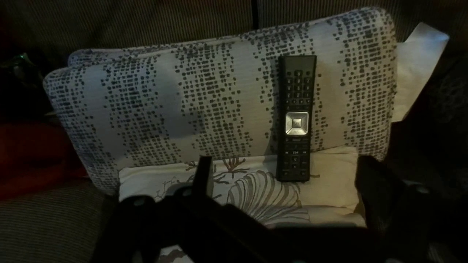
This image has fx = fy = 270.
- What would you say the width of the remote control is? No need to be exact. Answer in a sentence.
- The remote control is approximately 5 centimetres in width.
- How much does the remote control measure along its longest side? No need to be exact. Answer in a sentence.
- The span of the remote control along its longest direction is 19 centimetres.
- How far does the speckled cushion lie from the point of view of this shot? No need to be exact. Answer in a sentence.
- From the lens, the speckled cushion is about 40 centimetres away.
